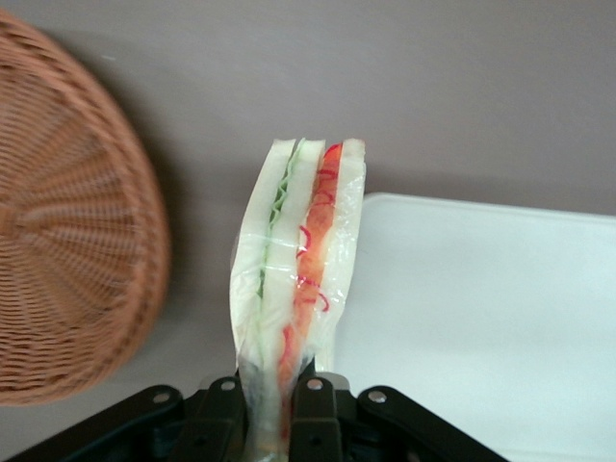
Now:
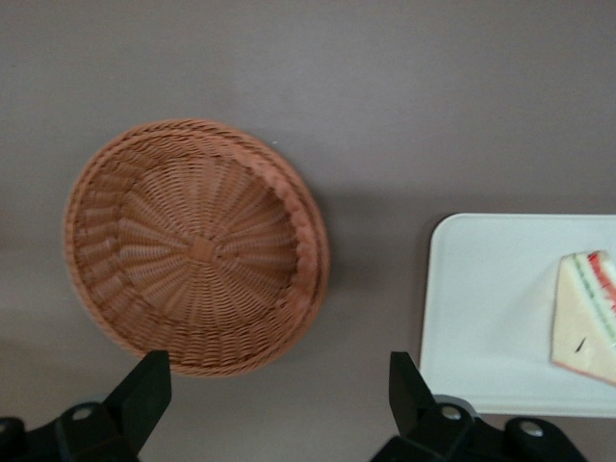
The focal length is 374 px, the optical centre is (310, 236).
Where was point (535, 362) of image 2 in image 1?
[469, 401]
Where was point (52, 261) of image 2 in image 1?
out of view
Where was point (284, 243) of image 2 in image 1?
[117, 215]
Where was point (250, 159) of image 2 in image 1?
[42, 72]
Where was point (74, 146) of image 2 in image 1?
out of view
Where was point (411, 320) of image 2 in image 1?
hidden
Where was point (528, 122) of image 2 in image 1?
[490, 64]
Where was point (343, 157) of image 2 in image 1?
[212, 91]
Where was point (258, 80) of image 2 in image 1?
out of view
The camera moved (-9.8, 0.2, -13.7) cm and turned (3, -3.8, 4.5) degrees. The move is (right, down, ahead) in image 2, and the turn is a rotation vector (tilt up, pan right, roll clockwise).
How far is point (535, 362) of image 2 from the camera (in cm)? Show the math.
Match in image 1: (469, 401)
Lens distortion: small
Without the rotation = (469, 401) rotated by (-3, 3.8, -4.5) degrees = (518, 416)
Disparity in y = 416 - 362 = 54 px
Pixels from centre = 416 - 236 = 180 px
Depth = (focal length * move down - pixels from centre * move ahead) / disparity = (374 * 0.2 - 180 * (-13.7)) / 54 = (74.8 - (-2466)) / 54 = 2540.8 / 54 = 47.1 cm
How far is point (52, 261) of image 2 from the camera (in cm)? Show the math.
Match in image 1: out of view, so can't triangulate
Estimated depth ≈ 47.5 cm
